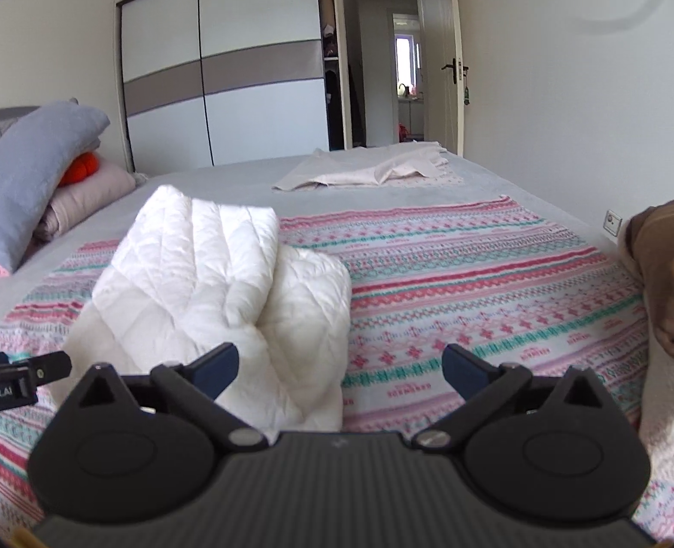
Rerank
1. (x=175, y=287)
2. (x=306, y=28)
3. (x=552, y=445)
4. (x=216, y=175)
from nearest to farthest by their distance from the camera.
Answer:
(x=552, y=445)
(x=175, y=287)
(x=216, y=175)
(x=306, y=28)

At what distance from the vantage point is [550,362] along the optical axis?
0.842 ft

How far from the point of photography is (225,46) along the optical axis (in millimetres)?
1685

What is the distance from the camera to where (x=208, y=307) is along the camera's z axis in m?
0.21

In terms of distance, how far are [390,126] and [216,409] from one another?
3945mm

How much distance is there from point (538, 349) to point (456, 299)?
123 millimetres

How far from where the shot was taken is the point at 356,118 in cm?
325.2

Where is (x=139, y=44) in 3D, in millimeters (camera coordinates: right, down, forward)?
(-1493, -1720, 1586)

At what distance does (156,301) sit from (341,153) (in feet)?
4.13

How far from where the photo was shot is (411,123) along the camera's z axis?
4.05 metres

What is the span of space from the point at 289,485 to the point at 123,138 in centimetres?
271.3

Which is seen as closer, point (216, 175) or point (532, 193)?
point (216, 175)

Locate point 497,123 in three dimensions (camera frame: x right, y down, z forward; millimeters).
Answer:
(936, -877, 1548)

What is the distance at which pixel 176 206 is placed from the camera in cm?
31.1

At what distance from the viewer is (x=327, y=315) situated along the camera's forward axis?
0.869ft

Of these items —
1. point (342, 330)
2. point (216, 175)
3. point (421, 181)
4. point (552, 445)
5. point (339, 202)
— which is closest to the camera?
point (552, 445)

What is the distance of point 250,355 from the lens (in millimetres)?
176

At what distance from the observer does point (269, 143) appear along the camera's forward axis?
6.728ft

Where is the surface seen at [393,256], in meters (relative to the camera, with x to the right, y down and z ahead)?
(0.087, -0.027, 0.482)

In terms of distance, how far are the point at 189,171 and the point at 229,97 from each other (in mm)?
874

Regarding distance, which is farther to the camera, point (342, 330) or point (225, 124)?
point (225, 124)

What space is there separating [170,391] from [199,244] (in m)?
0.23

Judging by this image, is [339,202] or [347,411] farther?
[339,202]
